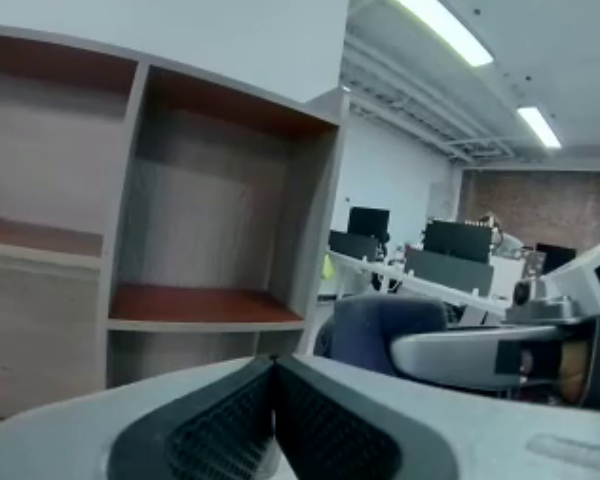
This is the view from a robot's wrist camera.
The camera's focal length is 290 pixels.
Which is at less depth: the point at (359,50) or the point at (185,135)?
The point at (185,135) is closer.
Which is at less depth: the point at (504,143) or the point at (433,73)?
The point at (433,73) is closer.
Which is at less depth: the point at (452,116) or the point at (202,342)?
The point at (202,342) is closer.
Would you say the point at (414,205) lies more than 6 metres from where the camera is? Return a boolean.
False
